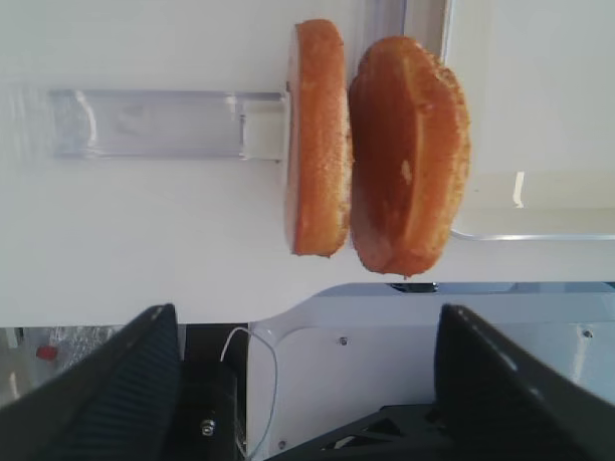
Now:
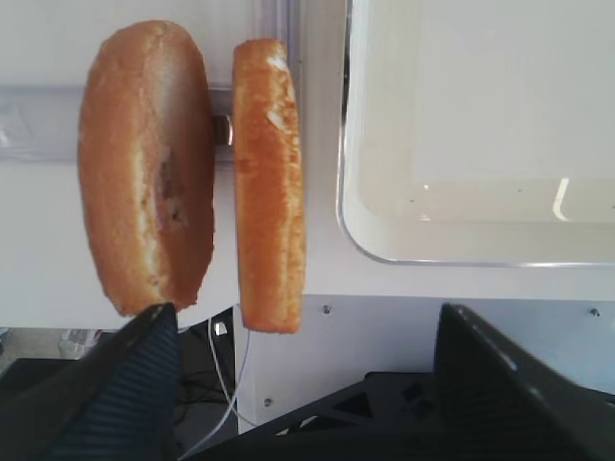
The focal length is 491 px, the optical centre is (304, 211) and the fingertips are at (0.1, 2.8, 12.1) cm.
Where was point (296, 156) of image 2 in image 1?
[462, 101]
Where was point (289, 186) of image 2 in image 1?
[460, 121]
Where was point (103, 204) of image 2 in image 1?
[319, 137]
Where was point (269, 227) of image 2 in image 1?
[444, 153]
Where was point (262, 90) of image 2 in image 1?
[422, 61]
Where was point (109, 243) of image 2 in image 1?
[319, 169]
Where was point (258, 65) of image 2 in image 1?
[411, 47]
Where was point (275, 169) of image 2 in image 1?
[448, 109]
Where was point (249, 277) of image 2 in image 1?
[423, 199]
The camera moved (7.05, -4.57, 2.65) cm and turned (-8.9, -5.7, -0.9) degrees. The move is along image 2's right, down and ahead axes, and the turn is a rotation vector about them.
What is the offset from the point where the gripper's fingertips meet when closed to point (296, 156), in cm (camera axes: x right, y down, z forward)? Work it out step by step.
Same point in image 1: (462, 101)
Lens distortion: small
With the camera's turn undone = (462, 101) rotated by (8.9, 5.7, 0.9) degrees = (530, 14)
Disparity in x = 530 − 296 = 234 px
Pixels from centre = 530 − 304 = 226 px
Depth = (focal length × move right − pixels from centre × move ahead) ÷ disparity = (491 × 7.05 − 226 × 2.65) ÷ 234 = (3461.55 − 598.9) ÷ 234 = 2862.65 ÷ 234 = 12.2 cm
Right of the camera = (x − centre x) × depth ÷ focal length = (296 − 304) × 12.2 ÷ 491 = -0.2 cm
Down from the camera = (y − centre y) × depth ÷ focal length = (156 − 211) × 12.2 ÷ 491 = -1.4 cm
From the fingertips = (right, down, depth) − fingertips = (-0.2, -1.4, 12.2) − (0.1, 2.8, 12.1) = (-0.3, -4.2, 0.1) cm
Is that point where the fingertips would close? no
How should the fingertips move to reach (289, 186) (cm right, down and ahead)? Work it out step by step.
Same point in image 1: (460, 121)
Lens distortion: small
With the camera's turn undone = (460, 121) rotated by (8.9, 5.7, 0.9) degrees = (526, 37)
Disparity in x = 526 − 289 = 237 px
Pixels from centre = 526 − 304 = 222 px
Depth = (focal length × move right − pixels from centre × move ahead) ÷ disparity = (491 × 7.05 − 222 × 2.65) ÷ 237 = (3461.55 − 588.3) ÷ 237 = 2873.25 ÷ 237 = 12.1 cm
Right of the camera = (x − centre x) × depth ÷ focal length = (289 − 304) × 12.1 ÷ 491 = -0.4 cm
Down from the camera = (y − centre y) × depth ÷ focal length = (186 − 211) × 12.1 ÷ 491 = -0.6 cm
From the fingertips = (right, down, depth) − fingertips = (-0.4, -0.6, 12.1) − (0.1, 2.8, 12.1) = (-0.5, -3.4, 0.0) cm
Is that point where the fingertips would close? no
